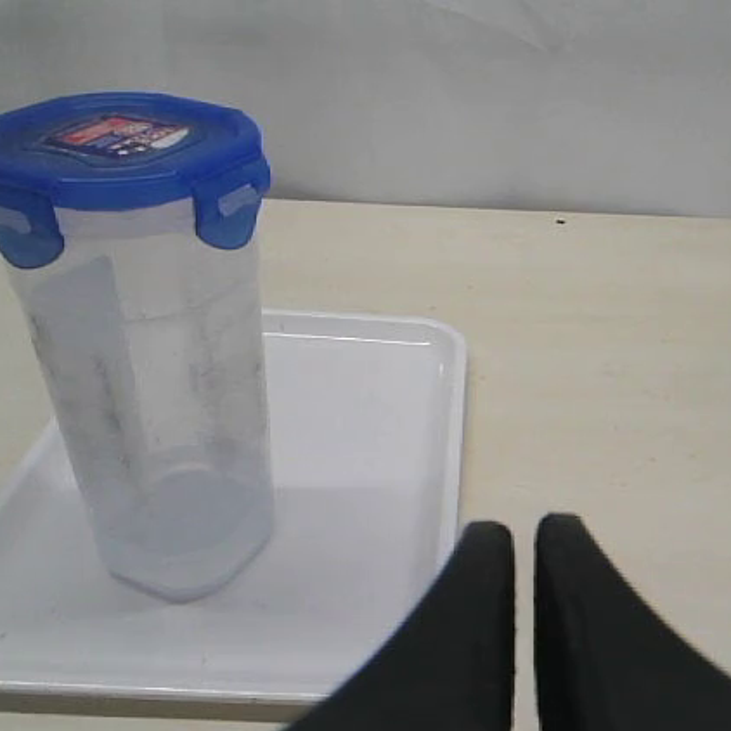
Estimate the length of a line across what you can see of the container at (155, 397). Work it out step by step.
Real span ≈ 18.5 cm
Opposite edges: (111, 92), (121, 580)
Apparent span = √((121 − 111)² + (580 − 92)²) = 488 px
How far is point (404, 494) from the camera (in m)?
0.409
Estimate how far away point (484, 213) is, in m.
0.689
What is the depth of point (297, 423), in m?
0.450
